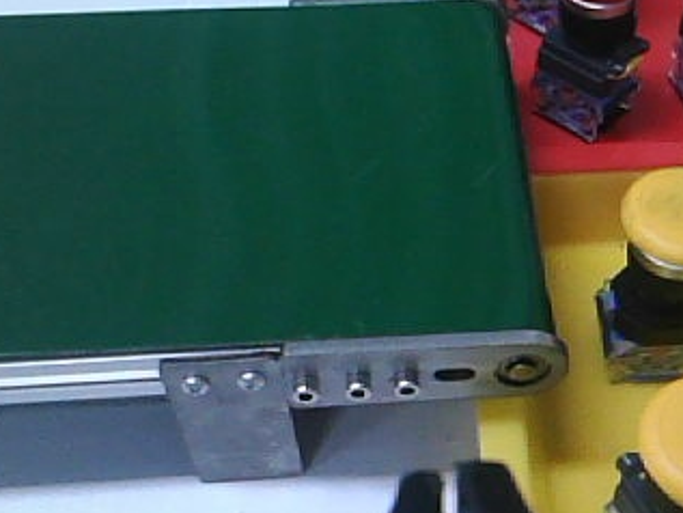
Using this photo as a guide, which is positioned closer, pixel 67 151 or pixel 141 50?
pixel 67 151

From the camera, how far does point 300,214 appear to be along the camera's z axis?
32.8 centimetres

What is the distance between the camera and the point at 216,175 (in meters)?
0.341

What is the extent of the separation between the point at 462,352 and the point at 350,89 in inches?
4.46

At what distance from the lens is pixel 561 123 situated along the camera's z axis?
1.435 feet

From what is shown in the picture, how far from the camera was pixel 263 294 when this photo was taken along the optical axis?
309 millimetres

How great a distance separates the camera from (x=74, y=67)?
377 mm

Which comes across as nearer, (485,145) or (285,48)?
(485,145)

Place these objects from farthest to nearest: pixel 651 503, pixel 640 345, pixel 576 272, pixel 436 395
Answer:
pixel 576 272, pixel 640 345, pixel 436 395, pixel 651 503

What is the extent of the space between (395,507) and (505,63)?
28.8 centimetres

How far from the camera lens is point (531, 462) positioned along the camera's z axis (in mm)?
320

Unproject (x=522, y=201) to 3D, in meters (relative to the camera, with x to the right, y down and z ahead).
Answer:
(0.057, -0.017, 0.326)

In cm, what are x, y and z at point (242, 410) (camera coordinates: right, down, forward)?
(-2.9, 4.5, 31.6)

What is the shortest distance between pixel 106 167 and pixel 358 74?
9.0cm

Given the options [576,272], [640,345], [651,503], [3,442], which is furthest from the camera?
[576,272]

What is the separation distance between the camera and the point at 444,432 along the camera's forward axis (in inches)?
14.10

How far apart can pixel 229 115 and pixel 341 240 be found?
68 mm

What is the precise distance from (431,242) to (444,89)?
69 millimetres

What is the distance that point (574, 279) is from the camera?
1.282 feet

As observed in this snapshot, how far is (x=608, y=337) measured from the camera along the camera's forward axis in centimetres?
35.0

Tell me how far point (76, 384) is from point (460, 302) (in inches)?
4.32

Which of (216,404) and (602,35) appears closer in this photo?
(216,404)

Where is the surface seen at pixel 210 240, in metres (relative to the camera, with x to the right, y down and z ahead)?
(-0.039, -0.005, 0.324)
